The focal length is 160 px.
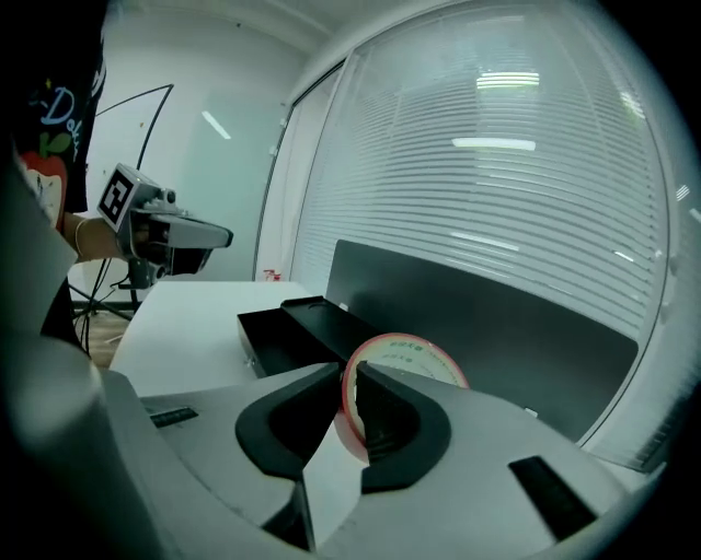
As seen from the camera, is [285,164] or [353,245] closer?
[353,245]

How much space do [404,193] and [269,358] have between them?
515 millimetres

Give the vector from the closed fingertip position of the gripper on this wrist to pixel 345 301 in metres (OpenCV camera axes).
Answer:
(-0.008, 0.019, 0.407)

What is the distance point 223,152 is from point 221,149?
40mm

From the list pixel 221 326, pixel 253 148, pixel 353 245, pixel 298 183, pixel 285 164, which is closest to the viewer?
pixel 221 326

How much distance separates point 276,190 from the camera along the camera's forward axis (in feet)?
4.71

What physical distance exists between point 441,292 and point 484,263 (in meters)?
0.11

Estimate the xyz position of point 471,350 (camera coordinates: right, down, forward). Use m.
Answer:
(0.232, 0.139, 0.261)

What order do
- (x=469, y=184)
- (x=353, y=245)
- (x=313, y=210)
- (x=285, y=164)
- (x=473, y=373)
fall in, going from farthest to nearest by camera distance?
(x=285, y=164)
(x=313, y=210)
(x=353, y=245)
(x=469, y=184)
(x=473, y=373)

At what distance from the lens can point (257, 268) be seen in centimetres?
153.6

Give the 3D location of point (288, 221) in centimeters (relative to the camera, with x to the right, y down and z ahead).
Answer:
(-66.2, -61.1, 165.6)

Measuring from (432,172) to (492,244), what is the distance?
23.2 cm

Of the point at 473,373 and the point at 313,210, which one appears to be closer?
the point at 473,373

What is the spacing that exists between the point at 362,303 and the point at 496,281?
1.075 feet

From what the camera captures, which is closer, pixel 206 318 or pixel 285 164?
pixel 206 318

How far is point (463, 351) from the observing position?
0.890 feet

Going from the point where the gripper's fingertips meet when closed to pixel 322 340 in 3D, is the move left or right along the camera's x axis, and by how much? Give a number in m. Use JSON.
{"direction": "left", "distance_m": 0.045}

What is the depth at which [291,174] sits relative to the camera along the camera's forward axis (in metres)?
1.49

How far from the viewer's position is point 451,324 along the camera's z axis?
0.961 ft

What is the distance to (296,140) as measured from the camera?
1367 millimetres

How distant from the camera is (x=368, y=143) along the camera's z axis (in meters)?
0.50

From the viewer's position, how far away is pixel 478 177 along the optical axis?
274mm

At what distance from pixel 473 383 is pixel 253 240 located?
178.3cm

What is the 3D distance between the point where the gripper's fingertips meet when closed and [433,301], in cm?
28.1

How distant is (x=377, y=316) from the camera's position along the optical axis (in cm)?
42.5

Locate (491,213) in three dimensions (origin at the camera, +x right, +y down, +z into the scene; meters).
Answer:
(0.286, -0.131, 0.263)

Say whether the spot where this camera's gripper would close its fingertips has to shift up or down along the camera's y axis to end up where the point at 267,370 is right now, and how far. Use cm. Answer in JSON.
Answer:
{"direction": "down", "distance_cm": 11.6}
